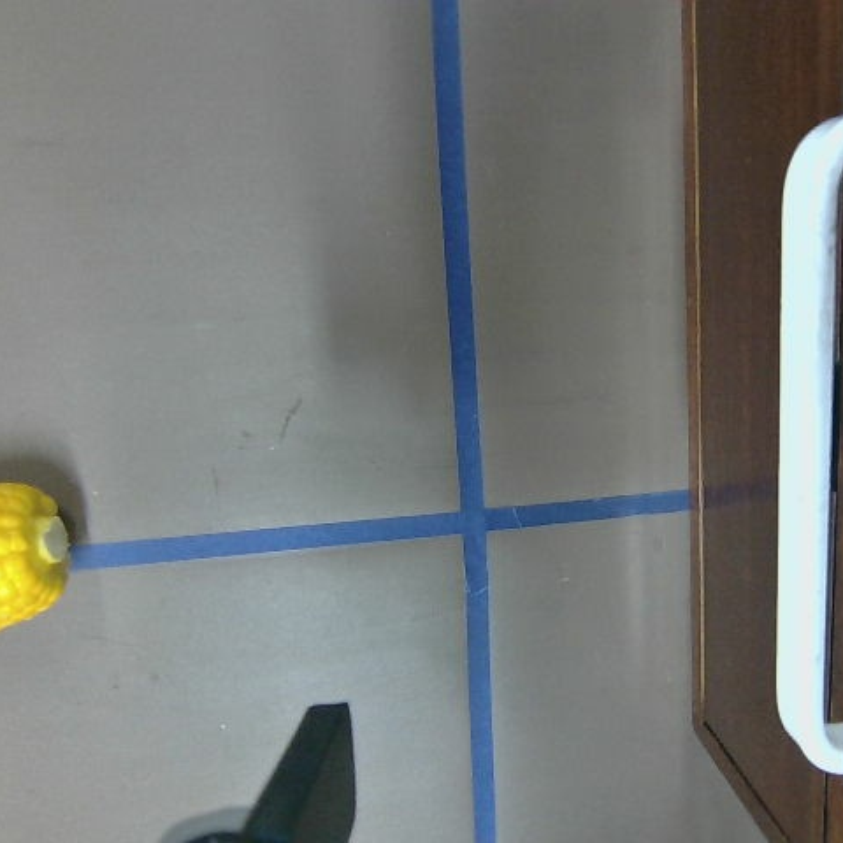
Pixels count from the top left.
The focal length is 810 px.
in the photo, does the white handle have to go down or up to get to the corn?
Answer: down
So in this frame, is the white handle off to the right or the left of the gripper?
Answer: right
Alignment check: must the corn move left or right in the picture to be in line with the fixed gripper?
Answer: right
